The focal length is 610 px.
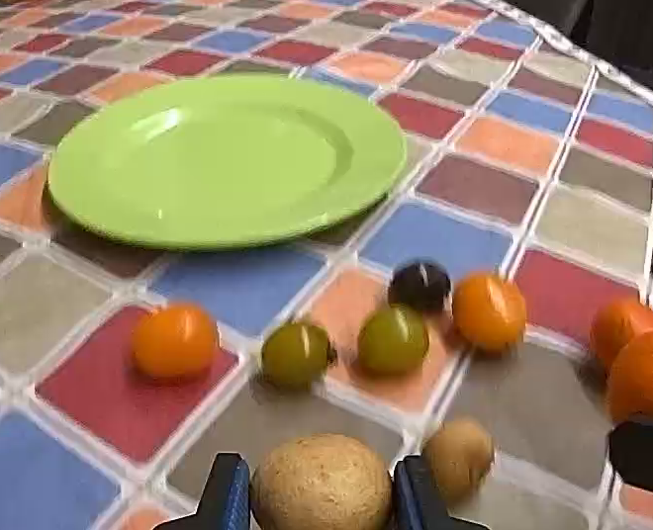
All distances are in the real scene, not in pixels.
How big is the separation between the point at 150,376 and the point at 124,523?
2.68 inches

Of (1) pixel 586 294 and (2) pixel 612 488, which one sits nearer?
(2) pixel 612 488

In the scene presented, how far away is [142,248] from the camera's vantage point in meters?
0.31

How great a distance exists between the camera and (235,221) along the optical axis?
0.31m

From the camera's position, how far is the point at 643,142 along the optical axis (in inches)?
17.58

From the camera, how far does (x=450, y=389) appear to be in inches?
9.42

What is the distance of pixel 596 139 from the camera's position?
1.445 ft

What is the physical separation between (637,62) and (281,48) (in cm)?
207.3

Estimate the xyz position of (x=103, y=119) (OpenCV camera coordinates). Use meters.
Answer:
(-0.153, -0.103, 0.393)

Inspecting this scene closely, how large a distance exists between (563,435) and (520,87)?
38.2cm

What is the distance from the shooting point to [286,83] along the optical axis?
1.447 ft

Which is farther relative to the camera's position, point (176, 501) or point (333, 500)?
point (176, 501)

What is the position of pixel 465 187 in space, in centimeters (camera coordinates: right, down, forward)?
(8.5, -4.9, 36.7)

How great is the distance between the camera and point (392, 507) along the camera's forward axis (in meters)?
0.11

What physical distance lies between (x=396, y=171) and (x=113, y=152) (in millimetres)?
180

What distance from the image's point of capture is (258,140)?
39.5 centimetres

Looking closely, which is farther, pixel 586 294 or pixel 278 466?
pixel 586 294
